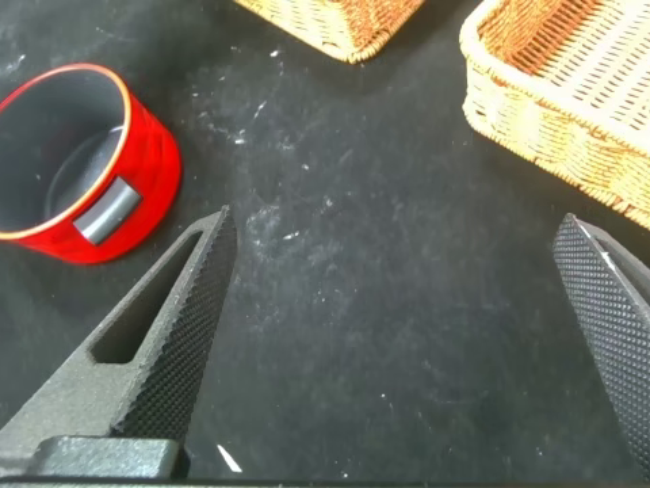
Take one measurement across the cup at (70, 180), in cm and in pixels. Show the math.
Physical span ≈ 15.6 cm
Endpoints: (2, 104), (132, 248)
Span in the image = √((132 − 2)² + (248 − 104)²) = 194 px
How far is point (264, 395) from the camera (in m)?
0.28
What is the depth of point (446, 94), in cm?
32.7
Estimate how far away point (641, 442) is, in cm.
8.7
